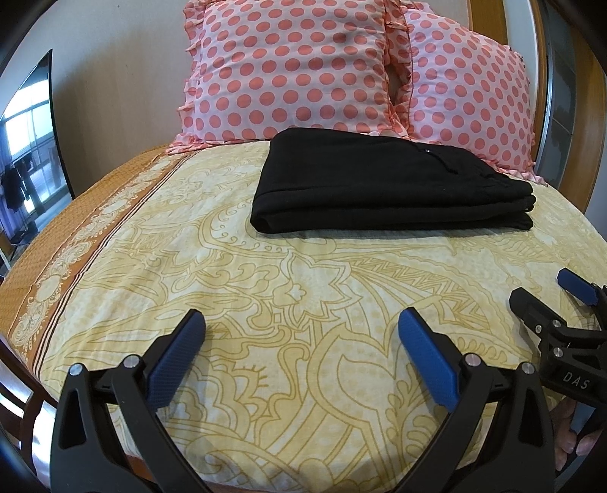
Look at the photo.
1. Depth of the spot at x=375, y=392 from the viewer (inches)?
3.3 inches
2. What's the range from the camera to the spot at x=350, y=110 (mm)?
366 millimetres
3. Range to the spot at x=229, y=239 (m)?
0.165 metres
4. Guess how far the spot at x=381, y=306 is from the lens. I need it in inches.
4.7 inches
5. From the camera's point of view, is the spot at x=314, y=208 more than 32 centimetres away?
No
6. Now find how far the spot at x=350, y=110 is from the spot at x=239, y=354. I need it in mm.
418 millimetres
